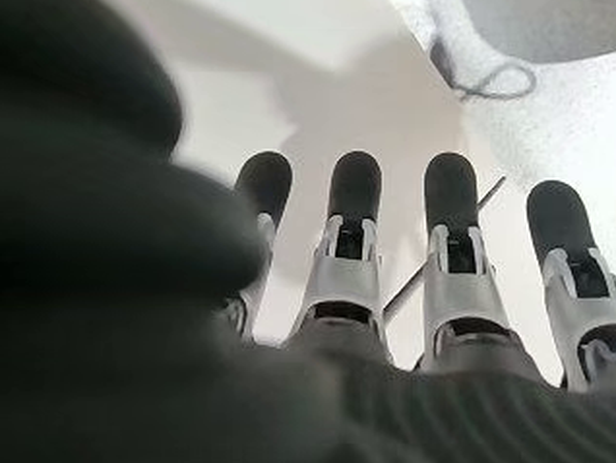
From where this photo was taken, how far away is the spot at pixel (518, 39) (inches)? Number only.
21.1

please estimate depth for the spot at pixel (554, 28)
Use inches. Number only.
20.4

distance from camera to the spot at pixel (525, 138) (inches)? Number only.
21.7

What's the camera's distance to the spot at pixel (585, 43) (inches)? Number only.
20.1

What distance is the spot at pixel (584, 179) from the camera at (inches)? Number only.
21.1

